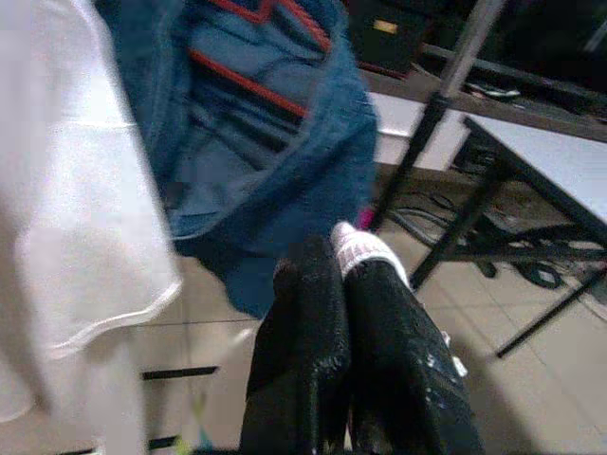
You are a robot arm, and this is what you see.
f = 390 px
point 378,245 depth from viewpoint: 8 cm
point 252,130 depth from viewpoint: 38 cm
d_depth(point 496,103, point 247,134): 72 cm
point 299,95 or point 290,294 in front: Point 290,294
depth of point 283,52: 35 cm
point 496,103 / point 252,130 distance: 97 cm
